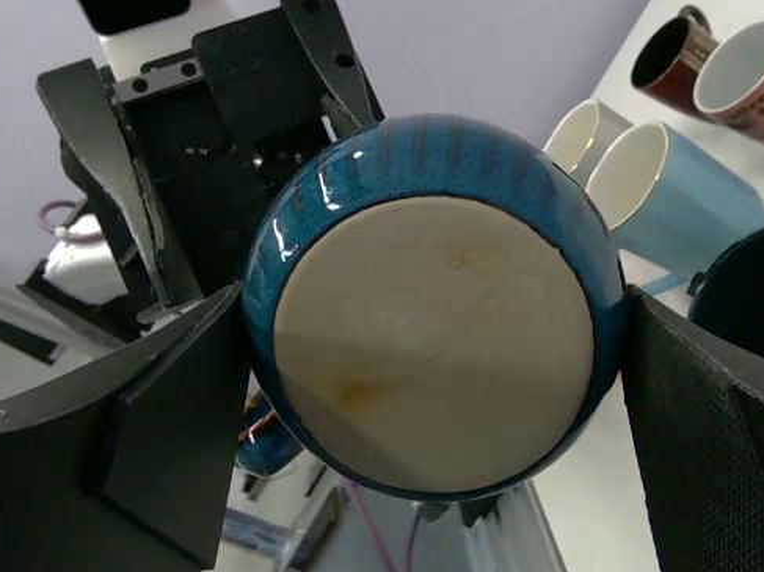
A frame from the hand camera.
Depth-wise, the blue mug @ (435, 301) or the white cup @ (578, 143): which comes first?
Answer:
The blue mug.
Teleop here, how wide is the blue mug @ (435, 301) so I can set the jaws, in mm?
Answer:
72 mm.
